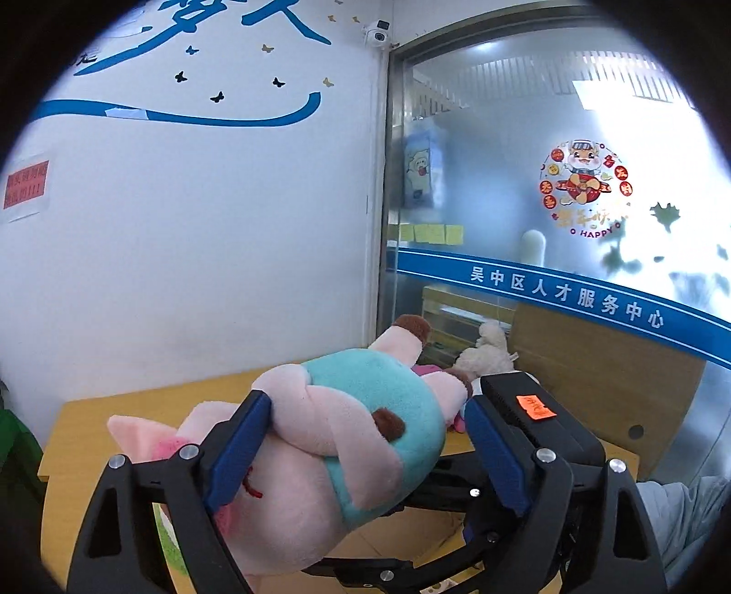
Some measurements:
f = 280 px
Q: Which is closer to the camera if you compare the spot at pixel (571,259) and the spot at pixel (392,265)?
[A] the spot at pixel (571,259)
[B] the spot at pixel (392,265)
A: A
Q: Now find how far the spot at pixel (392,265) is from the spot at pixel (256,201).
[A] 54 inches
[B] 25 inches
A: B
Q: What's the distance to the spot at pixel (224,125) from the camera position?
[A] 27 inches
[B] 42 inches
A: A
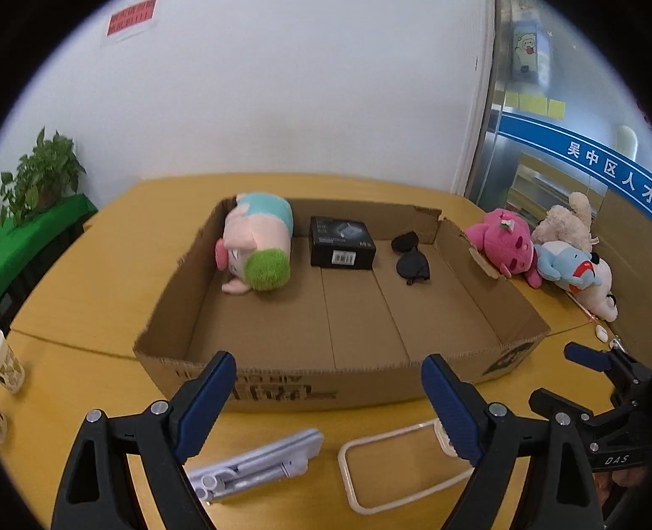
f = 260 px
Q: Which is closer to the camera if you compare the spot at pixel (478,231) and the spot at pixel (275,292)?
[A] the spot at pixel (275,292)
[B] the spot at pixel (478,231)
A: A
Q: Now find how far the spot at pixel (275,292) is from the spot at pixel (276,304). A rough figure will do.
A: 1 inch
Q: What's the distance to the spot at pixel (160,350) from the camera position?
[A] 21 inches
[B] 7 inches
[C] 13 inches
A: B
